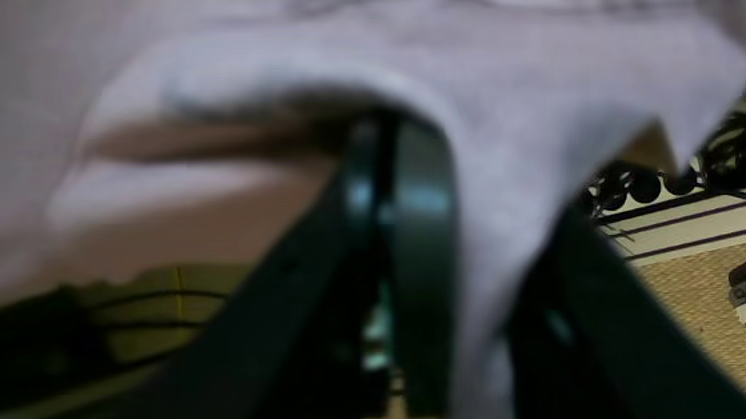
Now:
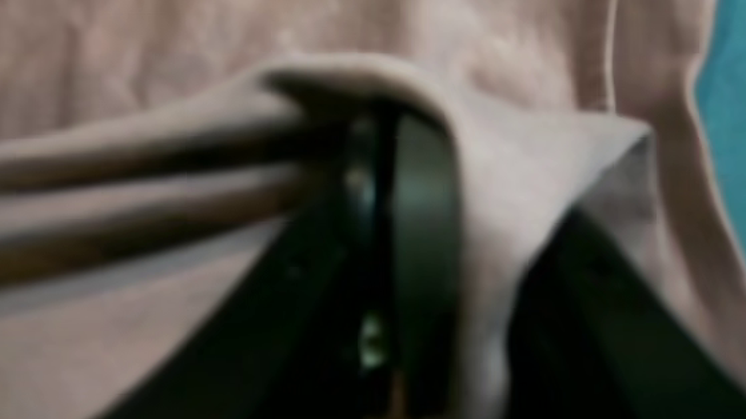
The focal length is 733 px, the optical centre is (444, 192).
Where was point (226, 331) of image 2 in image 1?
on the gripper
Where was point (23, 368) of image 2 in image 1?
out of view
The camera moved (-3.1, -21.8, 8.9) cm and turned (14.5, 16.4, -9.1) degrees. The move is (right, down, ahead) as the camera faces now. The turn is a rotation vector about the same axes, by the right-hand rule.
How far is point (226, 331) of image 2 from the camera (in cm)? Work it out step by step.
Same point in image 1: it moves with the camera, so can't triangulate
Estimated depth ≈ 7.4 cm
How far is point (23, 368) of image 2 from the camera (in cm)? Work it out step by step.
Same point in image 1: out of view, so can't triangulate
Estimated depth ≈ 14.9 cm
